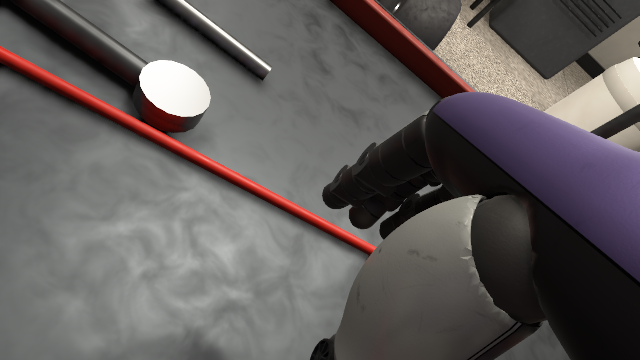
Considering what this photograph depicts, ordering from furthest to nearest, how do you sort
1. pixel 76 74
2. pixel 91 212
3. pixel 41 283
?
1. pixel 76 74
2. pixel 91 212
3. pixel 41 283

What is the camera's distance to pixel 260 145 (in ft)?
2.01

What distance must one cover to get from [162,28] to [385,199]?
0.47m

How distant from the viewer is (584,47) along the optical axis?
4.28 meters

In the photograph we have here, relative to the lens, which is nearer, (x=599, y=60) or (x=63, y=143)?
(x=63, y=143)

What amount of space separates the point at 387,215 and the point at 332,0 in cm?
53.2

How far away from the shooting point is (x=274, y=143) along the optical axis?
24.84 inches

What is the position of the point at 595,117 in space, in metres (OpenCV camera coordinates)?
(1.686, -0.382, 2.552)

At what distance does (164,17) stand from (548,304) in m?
0.67

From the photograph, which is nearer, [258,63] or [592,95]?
[258,63]

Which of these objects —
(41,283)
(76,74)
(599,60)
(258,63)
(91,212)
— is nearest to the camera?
(41,283)

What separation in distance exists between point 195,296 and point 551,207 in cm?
41.3

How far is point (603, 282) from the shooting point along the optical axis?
0.09 m

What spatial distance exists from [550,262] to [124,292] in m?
0.41

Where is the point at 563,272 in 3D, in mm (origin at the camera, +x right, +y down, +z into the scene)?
(57, 22, 98)

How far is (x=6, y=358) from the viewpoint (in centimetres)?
34.2

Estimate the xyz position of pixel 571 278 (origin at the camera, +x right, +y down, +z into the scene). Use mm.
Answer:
(58, 23, 96)

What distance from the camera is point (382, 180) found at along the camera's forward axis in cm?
26.8

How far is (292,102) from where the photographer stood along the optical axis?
0.70 meters

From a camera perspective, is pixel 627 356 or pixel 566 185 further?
pixel 566 185

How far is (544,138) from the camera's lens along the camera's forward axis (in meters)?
0.13

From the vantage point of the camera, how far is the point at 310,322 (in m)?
0.52

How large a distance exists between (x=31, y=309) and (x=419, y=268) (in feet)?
1.25
